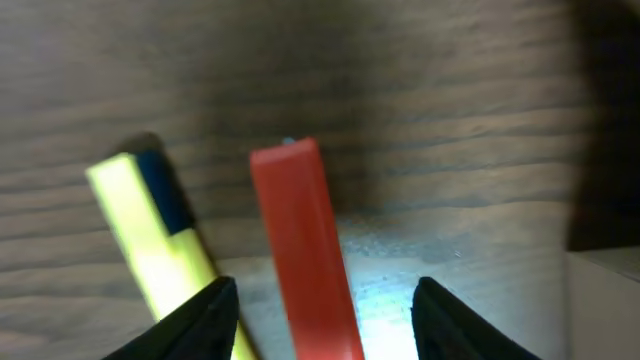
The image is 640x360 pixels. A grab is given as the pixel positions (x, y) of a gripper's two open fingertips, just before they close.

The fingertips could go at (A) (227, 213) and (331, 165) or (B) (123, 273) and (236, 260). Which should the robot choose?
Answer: B

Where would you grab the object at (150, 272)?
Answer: [[114, 245], [215, 205]]

